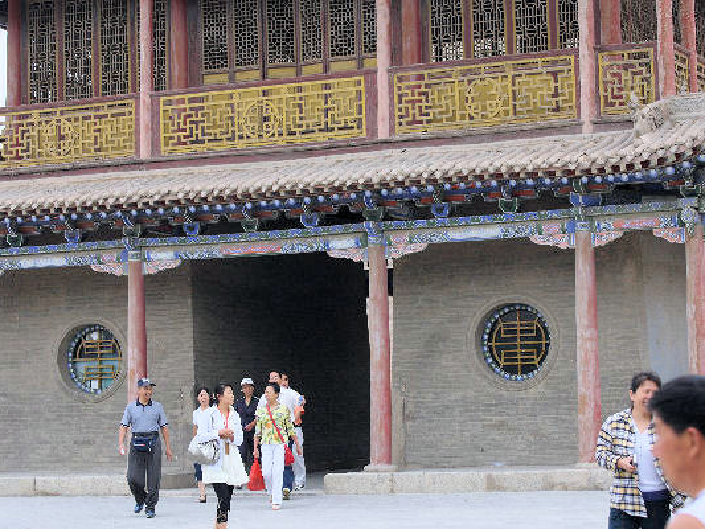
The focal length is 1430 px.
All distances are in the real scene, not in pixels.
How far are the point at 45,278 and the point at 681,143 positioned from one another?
30.6ft

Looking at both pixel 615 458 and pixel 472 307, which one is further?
pixel 472 307

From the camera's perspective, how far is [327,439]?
70.3 feet

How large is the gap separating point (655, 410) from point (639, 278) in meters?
12.7

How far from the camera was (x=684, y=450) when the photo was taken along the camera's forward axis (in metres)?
3.69

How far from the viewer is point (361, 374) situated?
22359mm

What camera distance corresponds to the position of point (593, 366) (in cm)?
1557

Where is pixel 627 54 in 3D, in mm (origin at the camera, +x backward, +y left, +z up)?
(-16548, -3193, 2433)

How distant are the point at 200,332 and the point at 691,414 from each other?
15245 millimetres

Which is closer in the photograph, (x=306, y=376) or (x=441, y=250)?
(x=441, y=250)

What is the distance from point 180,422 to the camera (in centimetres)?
1845

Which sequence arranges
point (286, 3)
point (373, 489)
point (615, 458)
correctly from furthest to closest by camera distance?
point (286, 3) → point (373, 489) → point (615, 458)

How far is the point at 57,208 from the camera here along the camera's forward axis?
56.5 feet

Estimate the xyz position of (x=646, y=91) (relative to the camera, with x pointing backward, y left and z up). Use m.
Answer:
(-15.95, -3.29, 1.93)

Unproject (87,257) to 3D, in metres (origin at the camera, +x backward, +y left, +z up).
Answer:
(-18.37, 3.41, 0.09)

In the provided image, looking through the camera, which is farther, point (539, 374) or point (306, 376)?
point (306, 376)

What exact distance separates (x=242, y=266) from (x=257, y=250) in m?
2.53

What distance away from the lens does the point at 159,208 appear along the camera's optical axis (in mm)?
16843

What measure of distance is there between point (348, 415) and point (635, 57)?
798 cm

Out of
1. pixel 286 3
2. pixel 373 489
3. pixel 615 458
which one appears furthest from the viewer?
pixel 286 3

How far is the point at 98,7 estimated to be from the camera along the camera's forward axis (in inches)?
783

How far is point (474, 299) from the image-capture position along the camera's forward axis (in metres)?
17.0

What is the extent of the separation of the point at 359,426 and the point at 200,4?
7.01 metres
